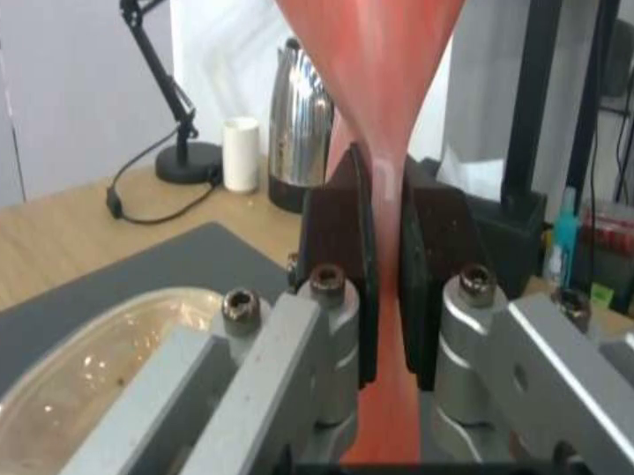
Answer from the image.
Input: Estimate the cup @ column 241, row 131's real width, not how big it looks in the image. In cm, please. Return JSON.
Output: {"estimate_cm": 6.7}
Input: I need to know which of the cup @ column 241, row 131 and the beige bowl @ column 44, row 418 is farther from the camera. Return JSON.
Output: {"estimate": "cup"}
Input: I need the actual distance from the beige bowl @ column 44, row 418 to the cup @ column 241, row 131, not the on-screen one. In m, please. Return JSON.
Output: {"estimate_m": 0.498}
